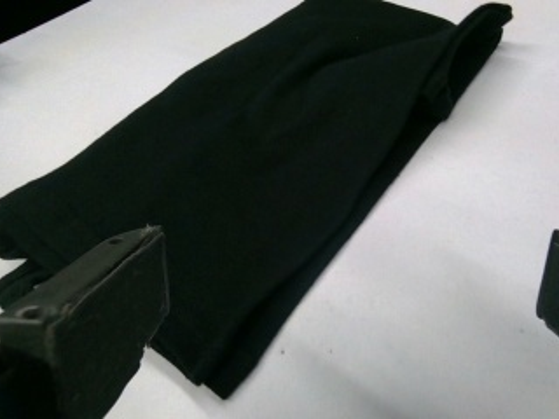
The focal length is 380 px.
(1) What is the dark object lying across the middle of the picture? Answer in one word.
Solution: Cloth
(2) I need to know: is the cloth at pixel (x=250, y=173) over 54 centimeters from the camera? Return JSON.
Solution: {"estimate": false}
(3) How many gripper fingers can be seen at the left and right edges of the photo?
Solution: Two gripper fingers can be seen, one on each side.
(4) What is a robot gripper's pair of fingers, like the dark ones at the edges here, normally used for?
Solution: They are normally used for grasping and holding objects.
